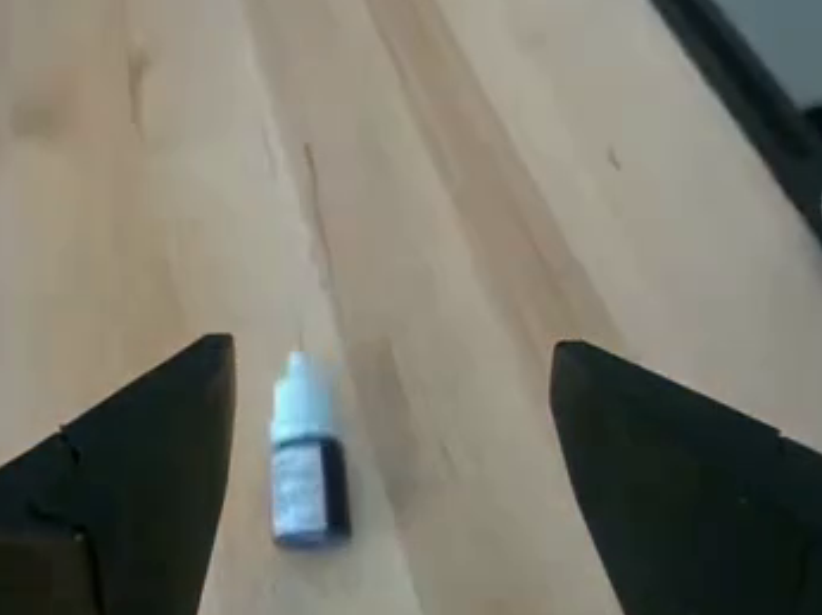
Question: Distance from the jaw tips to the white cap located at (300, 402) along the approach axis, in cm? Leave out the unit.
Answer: 7.3

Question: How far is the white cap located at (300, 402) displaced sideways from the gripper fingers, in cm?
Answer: left: 1.7

